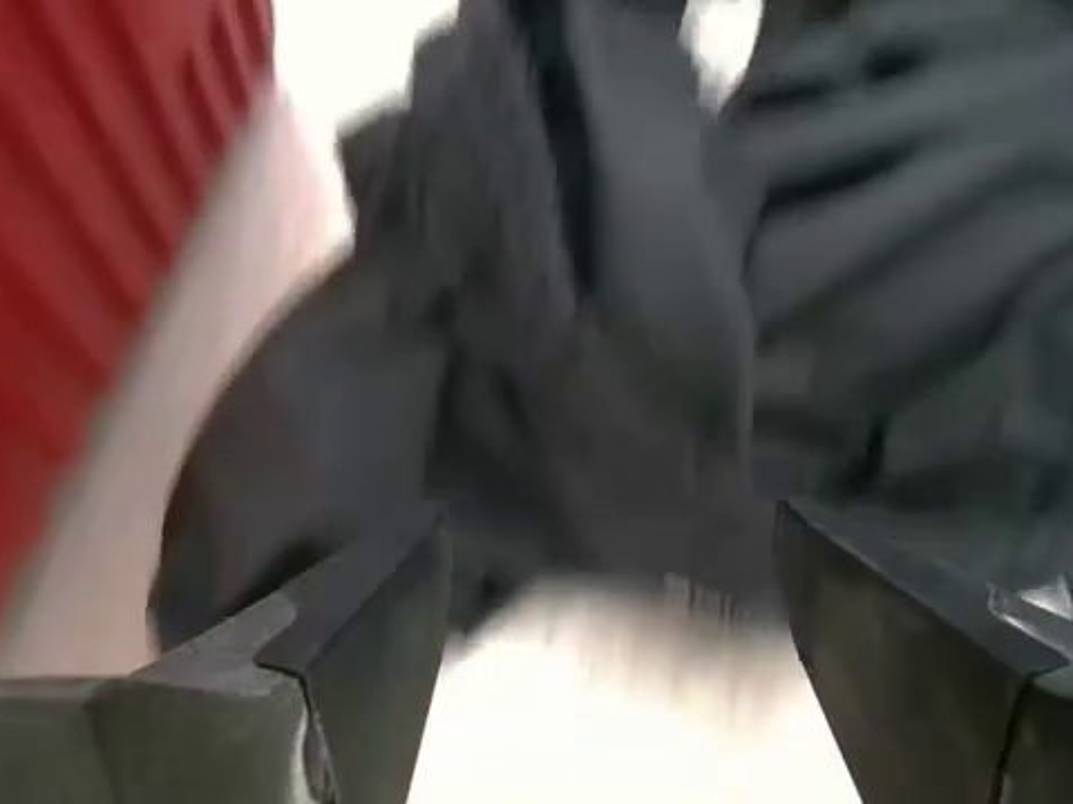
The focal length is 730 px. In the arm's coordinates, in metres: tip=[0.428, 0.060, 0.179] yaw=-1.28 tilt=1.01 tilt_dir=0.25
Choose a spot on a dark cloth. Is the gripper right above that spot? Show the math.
Dark cloth: at (676, 336)
Spot straight below the gripper: (546, 769)
Offset right in the image ≈ 0.024 m
Offset up in the image ≈ 0.074 m
Image right, in the arm's axes = (cos(yaw), sin(yaw)) = (cos(-1.28), sin(-1.28)) = (0.287, -0.958)
Image up, in the arm's axes = (-sin(yaw), cos(yaw)) = (0.958, 0.287)
Move = offset right × image right + offset up × image up = 0.024 × (0.287, -0.958) + 0.074 × (0.958, 0.287) = (0.078, -0.002) m
Target = tip + move = (0.428, 0.060) + (0.078, -0.002) = (0.506, 0.058) m
Distance to move = √(0.078² + (-0.002)²) = 0.078 m
Lined up (within 0.02 m)? 0.078 ≥ 0.02, so no
